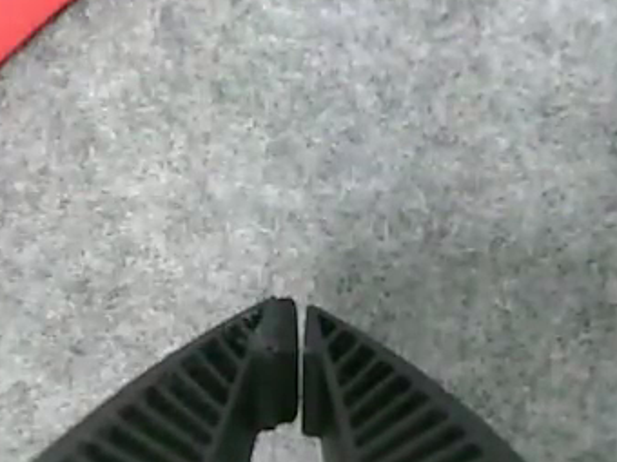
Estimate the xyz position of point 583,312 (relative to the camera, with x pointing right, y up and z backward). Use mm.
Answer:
(45, -13, -132)

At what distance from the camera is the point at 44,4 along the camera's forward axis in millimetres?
147

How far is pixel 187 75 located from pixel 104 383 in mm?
56

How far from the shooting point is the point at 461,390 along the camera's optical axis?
5.32 inches

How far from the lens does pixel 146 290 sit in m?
0.14

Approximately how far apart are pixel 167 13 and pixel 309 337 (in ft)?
0.21

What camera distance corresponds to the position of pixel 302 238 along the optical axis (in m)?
0.14

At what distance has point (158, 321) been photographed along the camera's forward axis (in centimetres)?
14.4

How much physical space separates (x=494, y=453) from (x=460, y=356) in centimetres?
4.3

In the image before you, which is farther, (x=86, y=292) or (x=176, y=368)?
(x=86, y=292)

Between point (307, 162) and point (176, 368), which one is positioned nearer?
point (176, 368)

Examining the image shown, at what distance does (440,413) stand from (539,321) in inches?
1.54

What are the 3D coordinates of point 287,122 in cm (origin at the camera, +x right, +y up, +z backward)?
(-0.4, 1.9, -14.2)

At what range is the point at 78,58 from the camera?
0.15 meters

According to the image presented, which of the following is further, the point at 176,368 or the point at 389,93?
the point at 389,93

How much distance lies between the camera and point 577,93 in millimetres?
134

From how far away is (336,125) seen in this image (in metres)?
0.14
